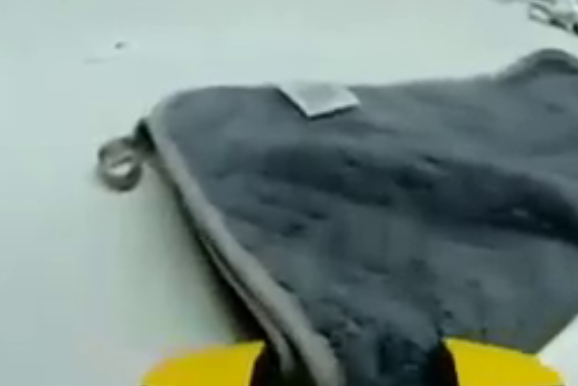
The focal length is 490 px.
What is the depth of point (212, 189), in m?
0.17
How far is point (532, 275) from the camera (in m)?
0.16
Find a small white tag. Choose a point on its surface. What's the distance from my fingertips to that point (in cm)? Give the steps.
Where the fingertips would meet: at (332, 318), depth ≈ 12.4 cm
Small white tag: at (321, 101), depth ≈ 23.6 cm
Ahead = object depth - fingertip depth = 23.6 - 12.4 = 11.2 cm
Right of the fingertips ≈ -0.7 cm
Down from the fingertips ≈ -6.4 cm
Straight-line distance = √(ahead² + right² + down²) = √(11.2² + (-0.7)² + (-6.4)²) = 12.9 cm
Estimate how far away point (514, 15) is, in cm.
103.3
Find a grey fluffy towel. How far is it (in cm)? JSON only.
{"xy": [388, 224], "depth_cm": 16.4}
